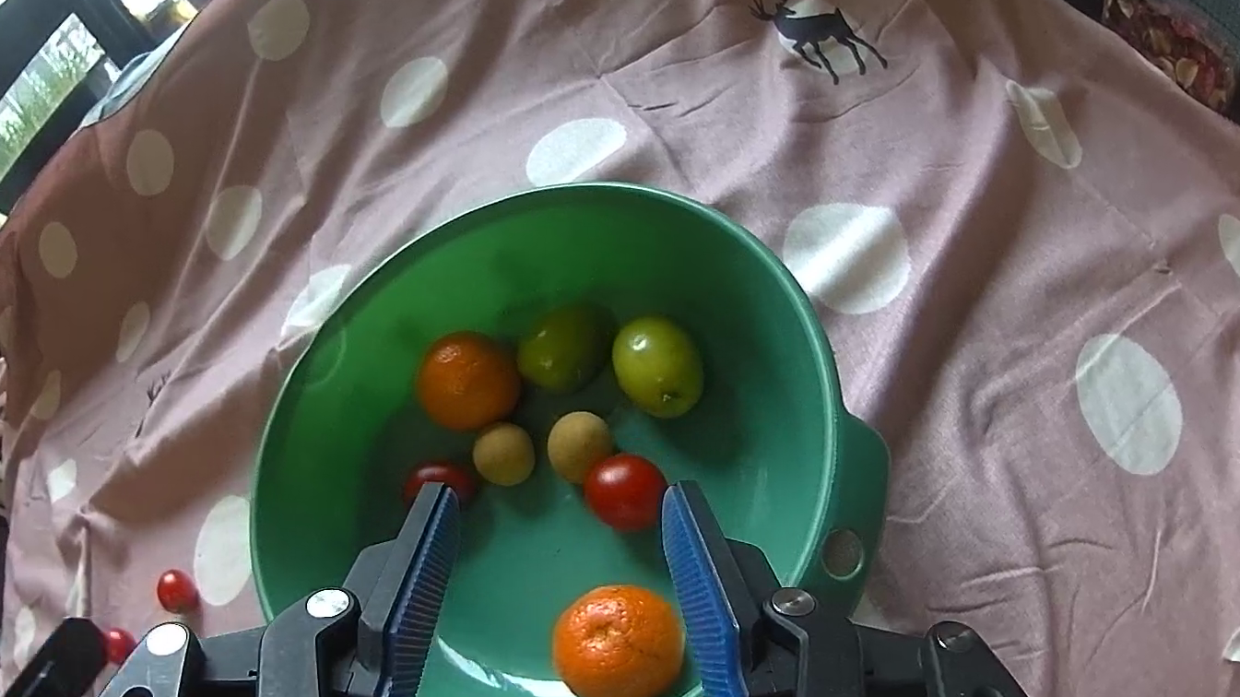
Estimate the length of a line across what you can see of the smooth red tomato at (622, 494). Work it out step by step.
Real size ≈ 2.8 cm
Endpoints: (613, 528), (634, 455)
Size in the image = √((634 - 613)² + (528 - 455)²) = 76 px
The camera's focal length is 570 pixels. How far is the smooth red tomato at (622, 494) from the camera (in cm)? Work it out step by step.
Depth = focal length · real size / size in the image = 570 · 2.8 / 76 = 21.0 cm
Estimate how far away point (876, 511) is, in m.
0.122
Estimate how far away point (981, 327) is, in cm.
20.3
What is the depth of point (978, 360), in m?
0.196
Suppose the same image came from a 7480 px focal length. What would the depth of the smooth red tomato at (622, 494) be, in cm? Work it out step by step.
Depth = focal length · real size / size in the image = 7480 · 2.8 / 76 = 275.6 cm
